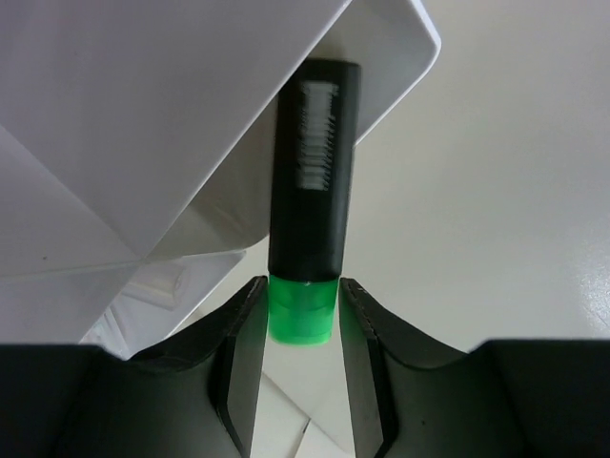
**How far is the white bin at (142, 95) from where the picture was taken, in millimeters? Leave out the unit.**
86

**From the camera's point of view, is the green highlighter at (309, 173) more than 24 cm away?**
nope

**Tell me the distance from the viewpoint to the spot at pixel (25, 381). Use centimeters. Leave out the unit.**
3.2

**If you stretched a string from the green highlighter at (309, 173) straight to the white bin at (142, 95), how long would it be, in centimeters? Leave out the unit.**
5.0

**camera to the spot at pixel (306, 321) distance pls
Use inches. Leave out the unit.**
5.2

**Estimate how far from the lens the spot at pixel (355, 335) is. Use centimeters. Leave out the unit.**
10.0

